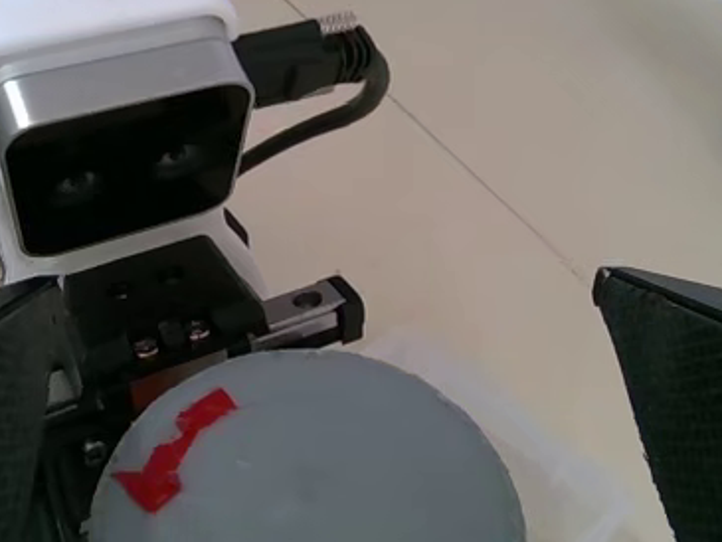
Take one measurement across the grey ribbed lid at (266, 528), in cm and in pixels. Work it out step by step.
Real size ≈ 4.3 cm
Endpoints: (91, 528), (523, 528)
Apparent size = 523 − 91 = 432 px
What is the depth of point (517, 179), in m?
0.488
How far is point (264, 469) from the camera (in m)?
0.078
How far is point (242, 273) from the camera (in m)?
0.169
